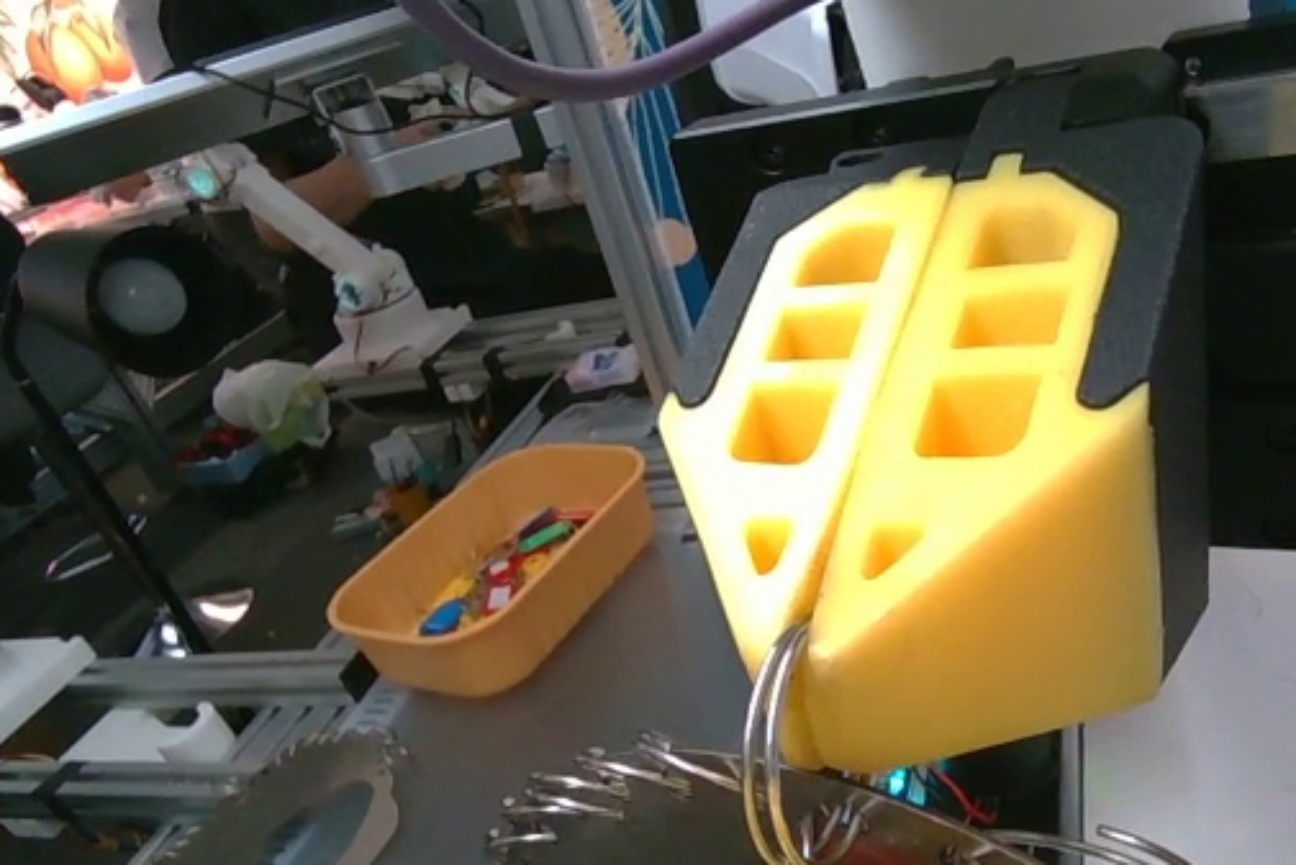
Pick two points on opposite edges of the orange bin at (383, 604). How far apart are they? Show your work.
Physical size ≈ 24.7 cm
Opposite edges: (383, 674), (640, 456)
Apparent size = sqrt((640 - 383)^2 + (674 - 456)^2) = 337 px
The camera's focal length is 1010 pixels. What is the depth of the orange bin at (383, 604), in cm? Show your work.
Depth = focal length * physical size / apparent size = 1010 * 24.7 / 337 = 74.0 cm
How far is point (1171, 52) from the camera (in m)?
0.124
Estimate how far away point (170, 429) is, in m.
3.413
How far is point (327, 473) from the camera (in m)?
3.271
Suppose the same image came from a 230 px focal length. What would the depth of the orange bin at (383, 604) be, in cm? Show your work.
Depth = focal length * physical size / apparent size = 230 * 24.7 / 337 = 16.9 cm
